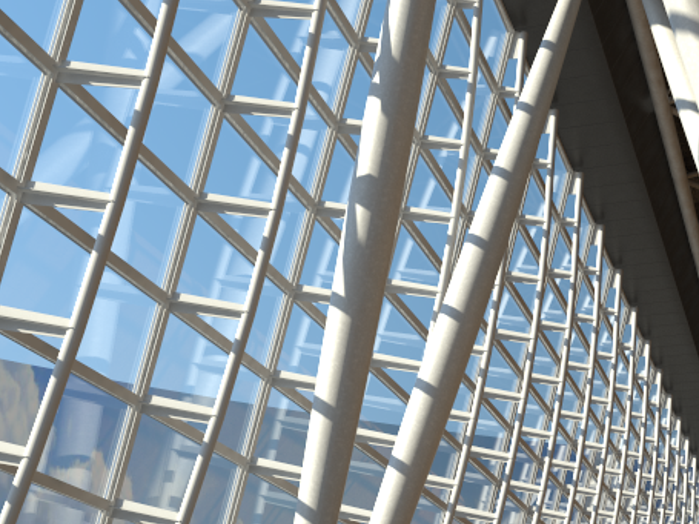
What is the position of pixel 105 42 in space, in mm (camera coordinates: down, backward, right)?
(-1941, -13177, -2201)

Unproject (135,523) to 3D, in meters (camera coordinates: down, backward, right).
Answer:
(2.75, -14.36, -2.28)

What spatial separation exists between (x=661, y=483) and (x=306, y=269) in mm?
30245

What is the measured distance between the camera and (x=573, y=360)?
31092 millimetres

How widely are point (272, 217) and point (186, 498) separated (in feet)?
9.92

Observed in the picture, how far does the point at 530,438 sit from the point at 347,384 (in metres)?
14.6

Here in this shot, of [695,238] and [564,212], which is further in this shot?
[695,238]

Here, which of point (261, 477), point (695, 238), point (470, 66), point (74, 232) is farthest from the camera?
point (695, 238)

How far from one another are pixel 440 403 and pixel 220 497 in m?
3.16

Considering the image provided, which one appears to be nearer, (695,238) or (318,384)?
(318,384)

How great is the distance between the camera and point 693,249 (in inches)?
1310

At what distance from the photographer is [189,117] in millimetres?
14638

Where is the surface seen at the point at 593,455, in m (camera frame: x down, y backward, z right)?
(4.90, -34.31, 6.27)

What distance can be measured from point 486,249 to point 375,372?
2816 mm

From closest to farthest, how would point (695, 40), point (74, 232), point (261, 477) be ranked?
point (74, 232)
point (695, 40)
point (261, 477)

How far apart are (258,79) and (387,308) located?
5.31 meters

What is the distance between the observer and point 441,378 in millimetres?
17491

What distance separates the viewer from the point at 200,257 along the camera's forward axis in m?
15.1

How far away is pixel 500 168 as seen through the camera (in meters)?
19.1

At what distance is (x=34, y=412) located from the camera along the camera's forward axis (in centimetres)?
1263

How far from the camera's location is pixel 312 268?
17.7 metres

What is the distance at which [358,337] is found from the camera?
1470 cm

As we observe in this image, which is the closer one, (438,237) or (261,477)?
(261,477)
